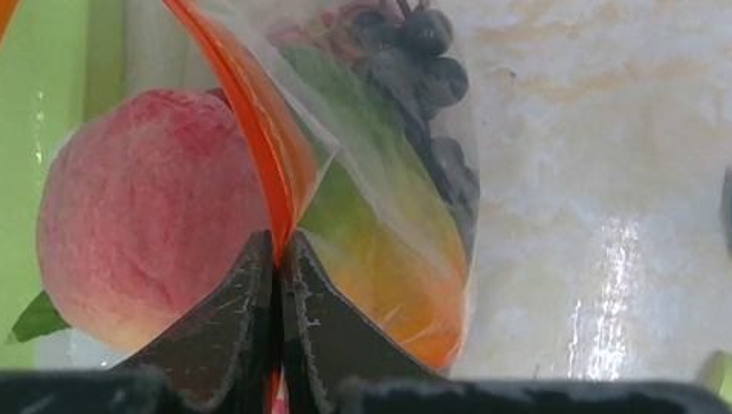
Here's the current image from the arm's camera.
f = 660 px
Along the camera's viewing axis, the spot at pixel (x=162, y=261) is 162 mm out.
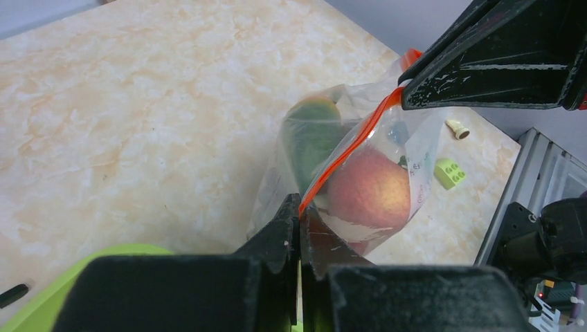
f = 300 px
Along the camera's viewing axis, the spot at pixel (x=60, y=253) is 311 mm out.
